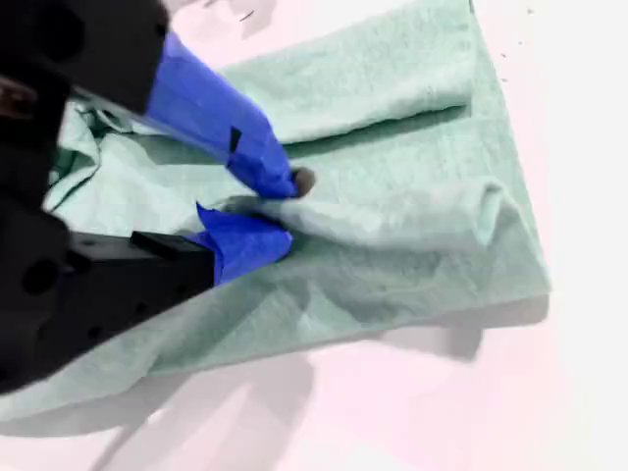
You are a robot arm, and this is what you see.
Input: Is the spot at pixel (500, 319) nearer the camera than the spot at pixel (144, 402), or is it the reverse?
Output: spot at pixel (500, 319)
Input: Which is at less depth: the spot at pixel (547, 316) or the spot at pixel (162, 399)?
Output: spot at pixel (547, 316)
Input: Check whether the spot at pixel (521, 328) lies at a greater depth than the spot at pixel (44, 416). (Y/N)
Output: N
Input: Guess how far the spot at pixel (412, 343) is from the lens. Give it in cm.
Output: 14.2
